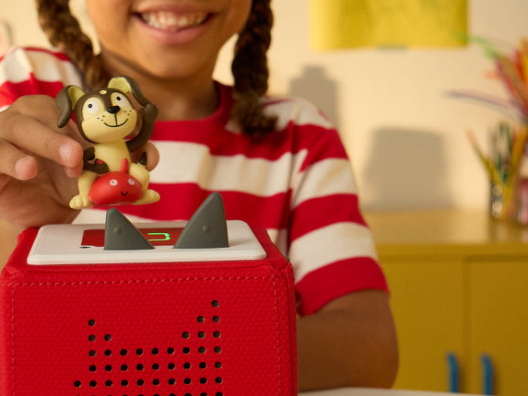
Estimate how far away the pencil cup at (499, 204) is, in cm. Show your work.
Edges: (499, 186), (497, 219)
True size ≈ 6.1 cm
Size in pixels = √((499 - 497)² + (219 - 186)²) = 33 px
Focal length ≈ 1000 px
Distance = focal length × true size / size in pixels = 1000 × 6.1 / 33 = 184.8 cm
